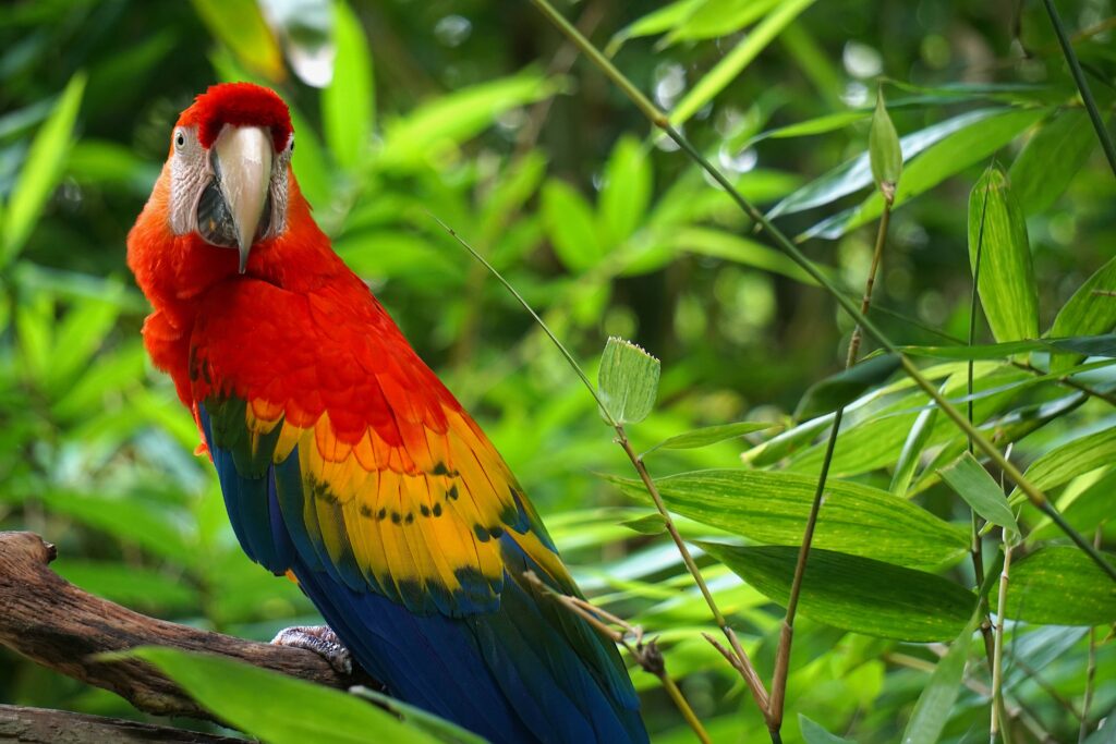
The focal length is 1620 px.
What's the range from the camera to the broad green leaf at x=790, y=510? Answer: I'd estimate 0.880 m.
